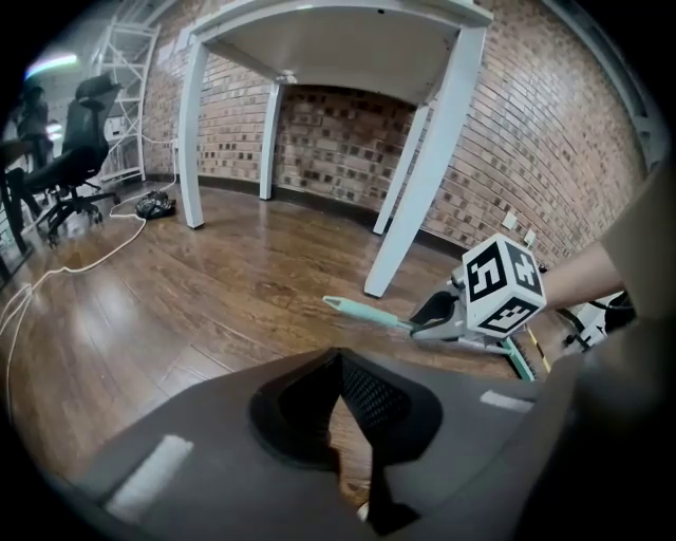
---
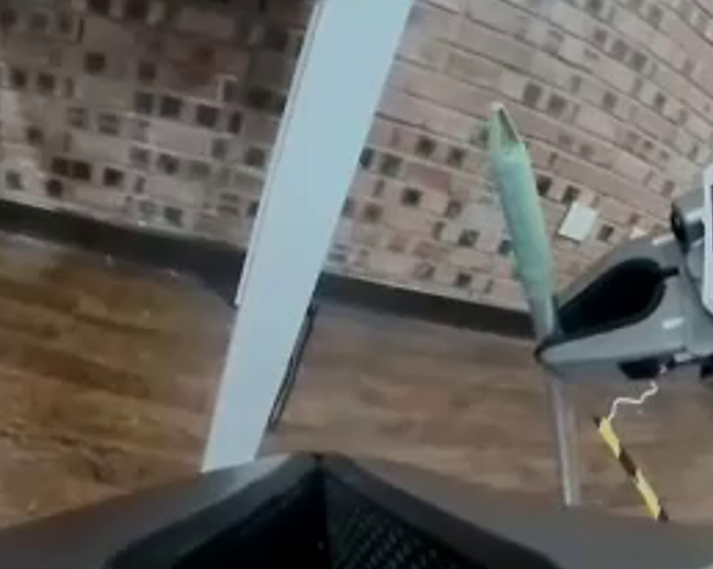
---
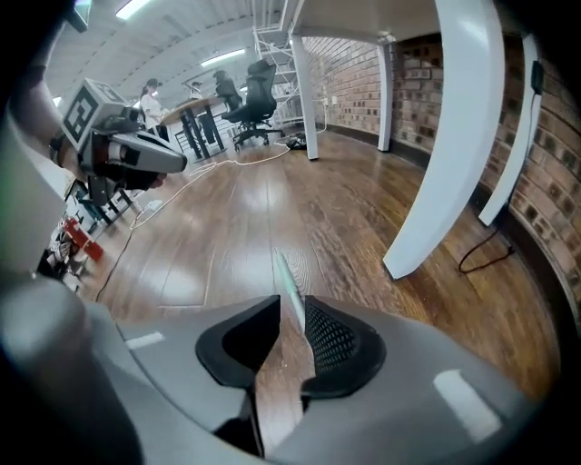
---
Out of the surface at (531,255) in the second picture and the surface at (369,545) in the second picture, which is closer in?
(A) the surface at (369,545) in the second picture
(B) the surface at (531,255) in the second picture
A
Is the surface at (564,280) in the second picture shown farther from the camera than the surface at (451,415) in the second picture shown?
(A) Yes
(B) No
A
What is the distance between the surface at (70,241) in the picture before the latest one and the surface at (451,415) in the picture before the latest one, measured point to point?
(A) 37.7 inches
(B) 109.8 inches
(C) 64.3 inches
A
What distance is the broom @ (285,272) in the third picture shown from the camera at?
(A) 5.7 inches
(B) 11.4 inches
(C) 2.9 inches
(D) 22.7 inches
B
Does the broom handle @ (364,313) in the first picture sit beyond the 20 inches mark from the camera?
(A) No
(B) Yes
A
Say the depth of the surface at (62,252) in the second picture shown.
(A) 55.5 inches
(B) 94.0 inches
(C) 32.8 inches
C
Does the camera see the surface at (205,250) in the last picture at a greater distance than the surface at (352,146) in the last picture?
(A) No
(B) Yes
A
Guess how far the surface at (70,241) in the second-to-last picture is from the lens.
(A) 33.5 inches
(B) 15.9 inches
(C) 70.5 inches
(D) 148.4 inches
A
